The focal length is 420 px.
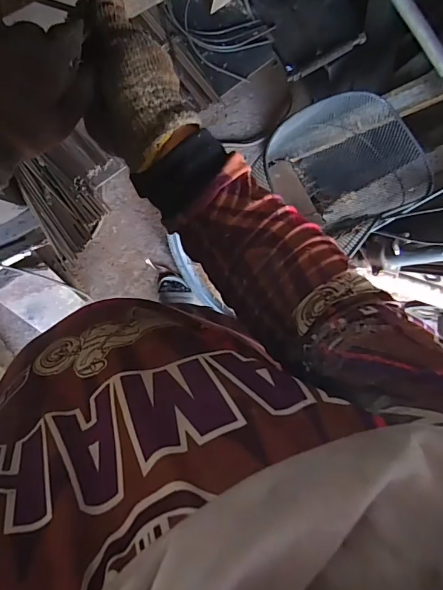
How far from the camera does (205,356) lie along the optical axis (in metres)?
0.293

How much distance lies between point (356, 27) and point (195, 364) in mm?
1095

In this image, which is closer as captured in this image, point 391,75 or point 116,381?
point 116,381

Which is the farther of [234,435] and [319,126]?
[319,126]

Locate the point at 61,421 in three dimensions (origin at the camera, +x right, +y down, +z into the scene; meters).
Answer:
(-0.101, 0.079, 0.269)

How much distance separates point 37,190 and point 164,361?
70.0cm

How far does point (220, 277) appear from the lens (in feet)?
1.128

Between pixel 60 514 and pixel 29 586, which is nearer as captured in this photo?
pixel 29 586

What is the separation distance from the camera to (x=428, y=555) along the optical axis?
0.141 meters

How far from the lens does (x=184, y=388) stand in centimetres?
26.3

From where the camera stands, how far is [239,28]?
2.894 feet

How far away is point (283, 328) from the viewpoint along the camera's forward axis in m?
0.339

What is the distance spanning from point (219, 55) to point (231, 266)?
74.8cm

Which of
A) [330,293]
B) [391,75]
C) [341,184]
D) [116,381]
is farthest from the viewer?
[391,75]

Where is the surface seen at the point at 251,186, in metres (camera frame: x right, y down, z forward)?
(0.024, -0.088, 0.335)

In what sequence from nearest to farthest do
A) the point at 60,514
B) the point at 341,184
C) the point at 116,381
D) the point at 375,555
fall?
the point at 375,555 < the point at 60,514 < the point at 116,381 < the point at 341,184

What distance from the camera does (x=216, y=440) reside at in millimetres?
221

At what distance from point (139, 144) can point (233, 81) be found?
0.695 meters

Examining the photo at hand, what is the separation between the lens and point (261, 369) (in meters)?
0.272

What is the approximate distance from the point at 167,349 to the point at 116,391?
0.175 ft

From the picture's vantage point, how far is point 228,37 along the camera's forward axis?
879 millimetres

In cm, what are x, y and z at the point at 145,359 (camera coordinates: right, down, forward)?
(-5.5, 4.4, 30.1)

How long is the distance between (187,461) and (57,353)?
0.547 feet
